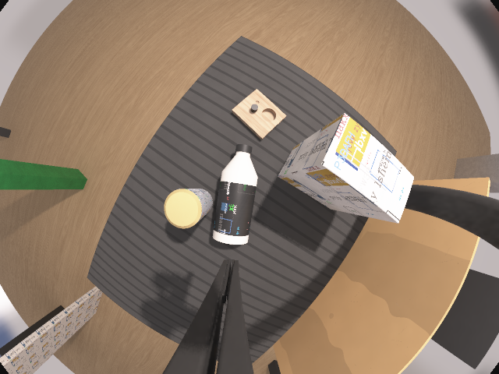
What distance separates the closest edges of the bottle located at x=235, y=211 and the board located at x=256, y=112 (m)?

0.035

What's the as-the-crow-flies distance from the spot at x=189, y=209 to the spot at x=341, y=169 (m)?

0.188

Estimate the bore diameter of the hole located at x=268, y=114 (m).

0.030

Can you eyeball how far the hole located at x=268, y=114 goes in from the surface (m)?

0.012

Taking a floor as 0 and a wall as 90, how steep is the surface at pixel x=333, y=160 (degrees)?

0

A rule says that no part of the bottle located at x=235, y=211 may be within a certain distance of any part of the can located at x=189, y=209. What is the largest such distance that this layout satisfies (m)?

0.011

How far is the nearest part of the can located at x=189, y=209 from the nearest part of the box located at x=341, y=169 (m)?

0.138

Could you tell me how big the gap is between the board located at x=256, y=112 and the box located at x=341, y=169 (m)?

0.057

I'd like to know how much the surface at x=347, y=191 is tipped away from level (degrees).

90

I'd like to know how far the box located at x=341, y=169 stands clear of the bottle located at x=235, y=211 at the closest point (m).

0.045

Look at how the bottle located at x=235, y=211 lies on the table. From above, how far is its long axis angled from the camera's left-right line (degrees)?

81

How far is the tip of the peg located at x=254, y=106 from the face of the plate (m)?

0.013

